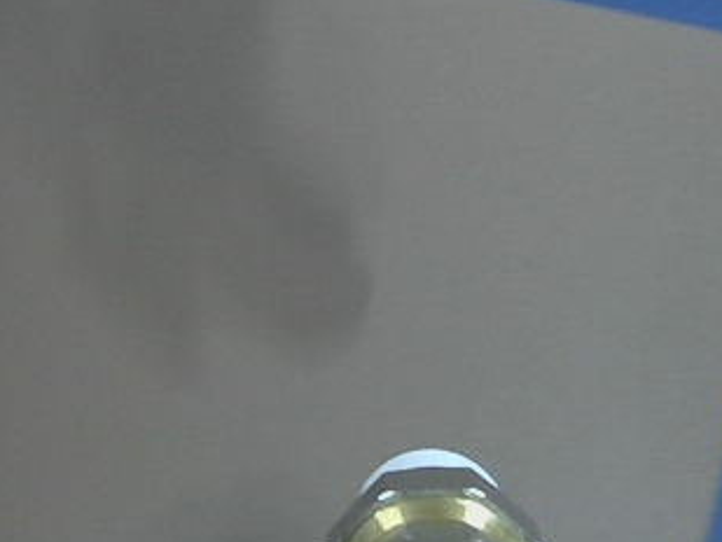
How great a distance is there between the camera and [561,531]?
1.068 feet

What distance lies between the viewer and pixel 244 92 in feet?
1.014

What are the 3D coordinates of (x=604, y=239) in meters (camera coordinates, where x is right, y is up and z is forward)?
(0.067, 0.009, 0.312)

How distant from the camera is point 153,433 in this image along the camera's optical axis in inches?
12.80

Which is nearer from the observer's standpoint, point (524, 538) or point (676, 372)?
point (524, 538)

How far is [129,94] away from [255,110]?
0.111ft

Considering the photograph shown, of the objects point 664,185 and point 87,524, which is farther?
point 87,524

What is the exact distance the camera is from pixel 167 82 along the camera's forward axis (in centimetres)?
31.0

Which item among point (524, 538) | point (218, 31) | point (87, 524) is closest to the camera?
point (524, 538)

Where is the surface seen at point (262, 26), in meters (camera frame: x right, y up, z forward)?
(-0.026, 0.066, 0.306)

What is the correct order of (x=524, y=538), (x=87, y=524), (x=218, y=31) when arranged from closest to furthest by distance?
(x=524, y=538) < (x=218, y=31) < (x=87, y=524)

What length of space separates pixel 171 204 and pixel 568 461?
0.131 metres

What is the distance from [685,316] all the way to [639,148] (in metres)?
0.049

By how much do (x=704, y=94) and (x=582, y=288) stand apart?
0.063 meters

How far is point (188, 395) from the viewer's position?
32.3cm

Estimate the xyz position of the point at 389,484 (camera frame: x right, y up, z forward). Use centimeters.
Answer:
(0.6, -4.4, 24.0)

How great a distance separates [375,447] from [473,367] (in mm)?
35

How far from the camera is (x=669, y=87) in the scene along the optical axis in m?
0.304

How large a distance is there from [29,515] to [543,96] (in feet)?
0.598

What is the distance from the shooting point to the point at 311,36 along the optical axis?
0.306 meters

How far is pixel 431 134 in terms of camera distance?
30.9cm

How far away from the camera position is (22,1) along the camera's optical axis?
307 mm

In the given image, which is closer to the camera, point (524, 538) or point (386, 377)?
point (524, 538)
